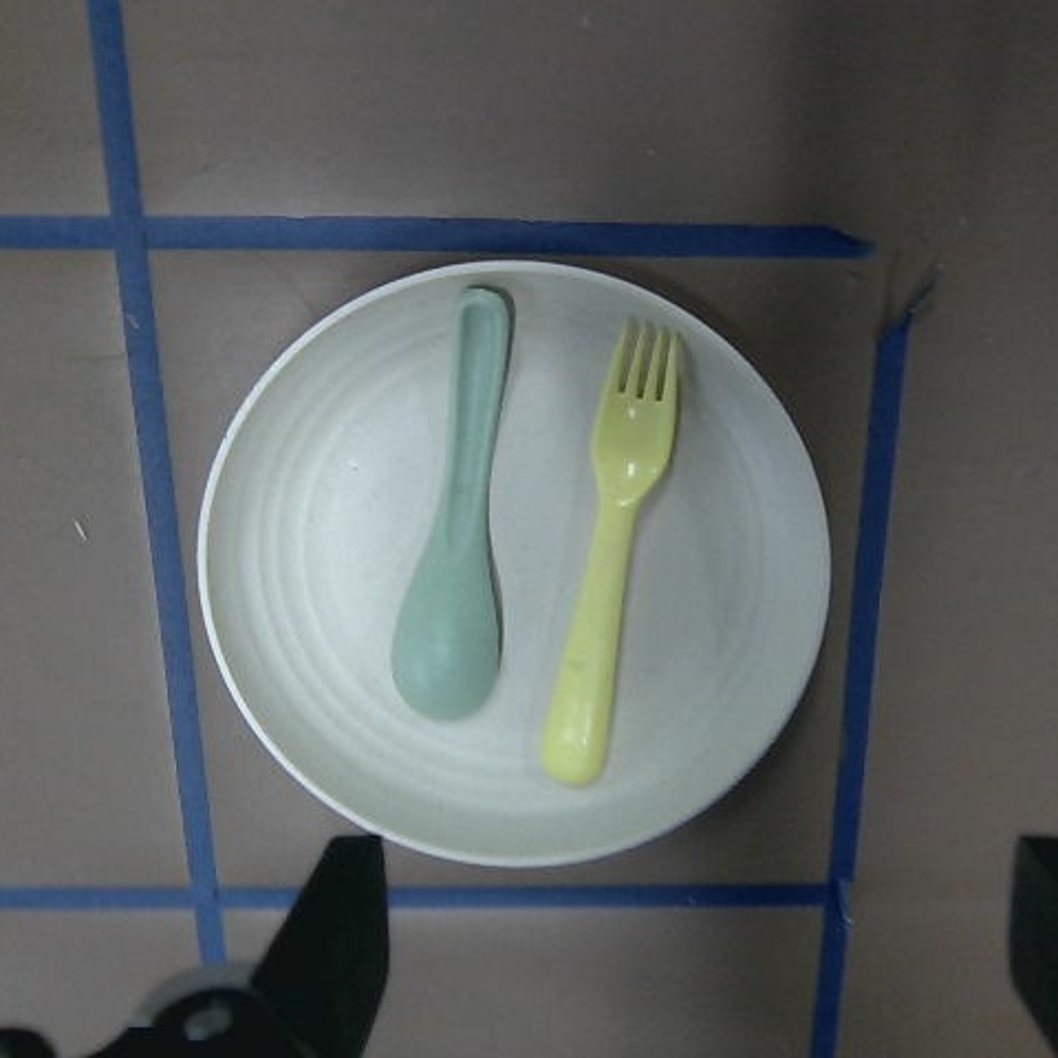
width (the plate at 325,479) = 207mm
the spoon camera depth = 361mm
